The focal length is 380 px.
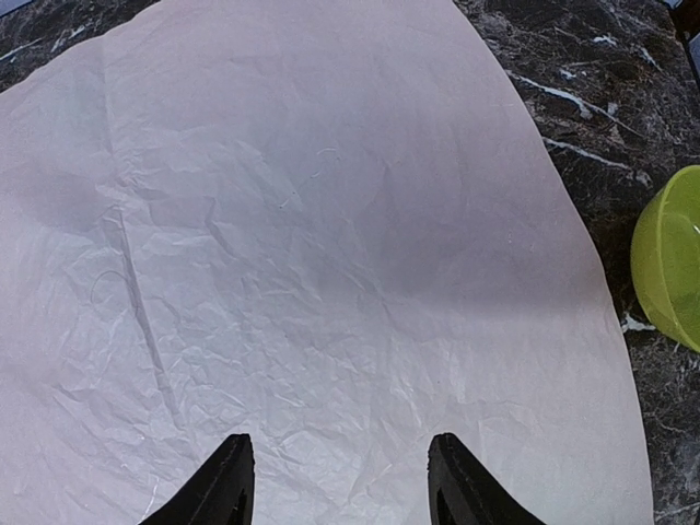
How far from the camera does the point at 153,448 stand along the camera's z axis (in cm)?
19.6

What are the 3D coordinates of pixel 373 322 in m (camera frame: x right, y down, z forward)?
(0.018, 0.032, 0.200)

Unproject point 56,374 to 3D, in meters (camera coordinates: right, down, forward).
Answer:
(-0.203, 0.079, 0.206)

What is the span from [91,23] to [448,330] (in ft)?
1.31

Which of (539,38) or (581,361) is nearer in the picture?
(581,361)

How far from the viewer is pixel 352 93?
0.22 meters

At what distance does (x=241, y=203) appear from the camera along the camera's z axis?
21.3 centimetres

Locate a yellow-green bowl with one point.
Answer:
[669,257]

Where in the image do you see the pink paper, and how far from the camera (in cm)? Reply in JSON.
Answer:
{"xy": [328, 242], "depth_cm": 20.7}

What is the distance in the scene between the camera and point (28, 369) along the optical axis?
20.8 cm

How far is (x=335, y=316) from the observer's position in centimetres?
20.2

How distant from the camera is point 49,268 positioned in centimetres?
21.5

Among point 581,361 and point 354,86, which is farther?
point 354,86

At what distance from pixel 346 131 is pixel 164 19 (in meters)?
0.19

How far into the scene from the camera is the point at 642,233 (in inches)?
6.51

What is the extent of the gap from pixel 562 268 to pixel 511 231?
4.0 centimetres

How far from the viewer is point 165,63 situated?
0.762 ft

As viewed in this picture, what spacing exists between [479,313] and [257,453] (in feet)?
0.49
